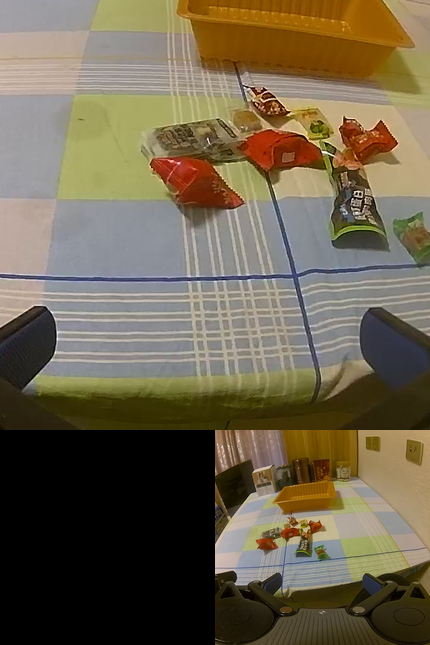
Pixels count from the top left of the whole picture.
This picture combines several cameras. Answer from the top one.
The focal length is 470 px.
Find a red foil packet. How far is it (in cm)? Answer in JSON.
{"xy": [196, 182], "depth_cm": 33.9}
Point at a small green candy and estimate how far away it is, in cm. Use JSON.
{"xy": [417, 235], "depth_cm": 34.5}
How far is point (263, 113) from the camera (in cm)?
45.0
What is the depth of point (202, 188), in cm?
34.6
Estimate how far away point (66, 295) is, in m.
0.297
